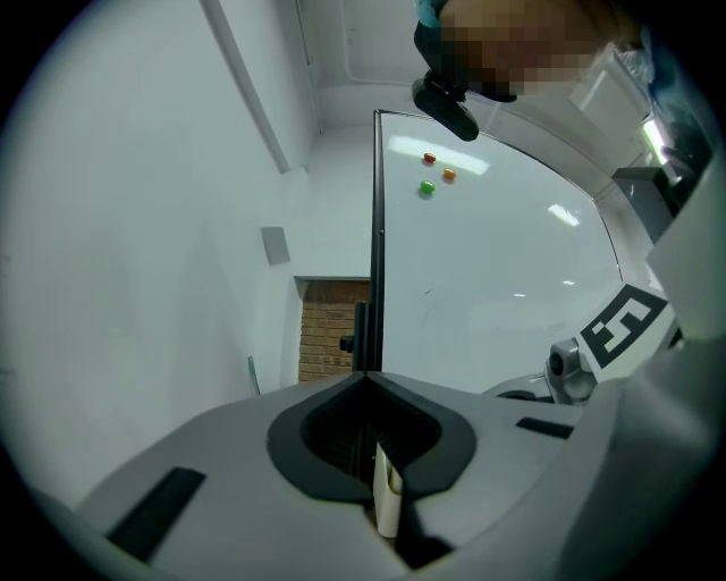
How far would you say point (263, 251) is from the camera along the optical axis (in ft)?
2.882

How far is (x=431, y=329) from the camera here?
22.6 cm

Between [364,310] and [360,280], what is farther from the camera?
[360,280]

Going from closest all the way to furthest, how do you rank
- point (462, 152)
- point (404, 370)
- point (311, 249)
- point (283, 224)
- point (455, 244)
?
1. point (404, 370)
2. point (455, 244)
3. point (462, 152)
4. point (283, 224)
5. point (311, 249)

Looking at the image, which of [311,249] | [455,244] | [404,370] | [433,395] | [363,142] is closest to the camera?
[433,395]

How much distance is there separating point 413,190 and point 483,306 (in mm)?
237

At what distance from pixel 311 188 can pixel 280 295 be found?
0.840 meters

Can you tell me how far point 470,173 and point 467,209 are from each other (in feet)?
0.402

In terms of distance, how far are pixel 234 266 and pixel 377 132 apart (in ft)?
2.458

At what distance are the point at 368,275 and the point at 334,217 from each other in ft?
1.542

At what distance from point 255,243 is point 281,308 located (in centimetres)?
38.0

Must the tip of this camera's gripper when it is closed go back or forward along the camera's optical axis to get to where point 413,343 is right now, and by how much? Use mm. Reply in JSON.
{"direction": "forward", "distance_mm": 111}

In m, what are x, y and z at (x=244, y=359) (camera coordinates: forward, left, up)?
(0.701, 0.579, -0.334)

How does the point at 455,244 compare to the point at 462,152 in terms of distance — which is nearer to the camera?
the point at 455,244

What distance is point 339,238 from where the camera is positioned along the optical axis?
1057 mm

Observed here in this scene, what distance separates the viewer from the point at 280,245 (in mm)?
896

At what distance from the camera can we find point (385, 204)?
0.271 metres

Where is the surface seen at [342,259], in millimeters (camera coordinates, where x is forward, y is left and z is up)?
(1029, 133, 191)

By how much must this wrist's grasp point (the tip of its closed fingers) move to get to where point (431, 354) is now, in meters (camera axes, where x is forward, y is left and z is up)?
(0.108, -0.085, -0.035)

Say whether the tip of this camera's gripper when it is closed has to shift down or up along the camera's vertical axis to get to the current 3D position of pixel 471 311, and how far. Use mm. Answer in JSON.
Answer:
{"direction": "up", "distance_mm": 21}

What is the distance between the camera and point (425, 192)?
282 millimetres

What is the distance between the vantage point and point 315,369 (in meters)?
1.000

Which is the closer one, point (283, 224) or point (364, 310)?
point (364, 310)

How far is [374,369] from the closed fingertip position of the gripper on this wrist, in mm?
105

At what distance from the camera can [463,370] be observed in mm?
213

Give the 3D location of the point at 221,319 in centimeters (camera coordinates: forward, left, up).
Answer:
(58.3, 58.6, -12.0)

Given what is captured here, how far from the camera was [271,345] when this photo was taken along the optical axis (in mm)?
858
